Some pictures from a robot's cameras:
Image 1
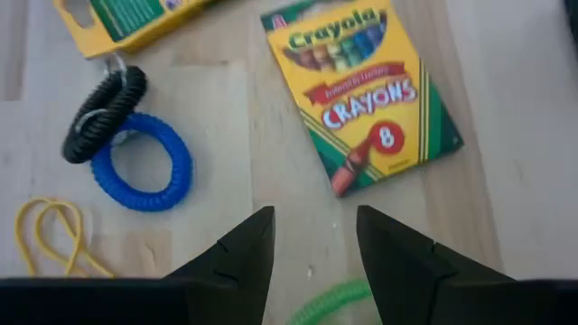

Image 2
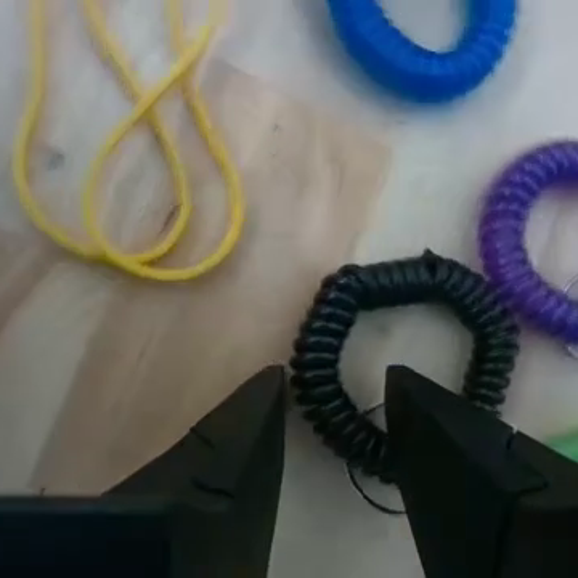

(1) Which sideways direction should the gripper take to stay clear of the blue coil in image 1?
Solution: right
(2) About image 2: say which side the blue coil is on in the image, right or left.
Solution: right
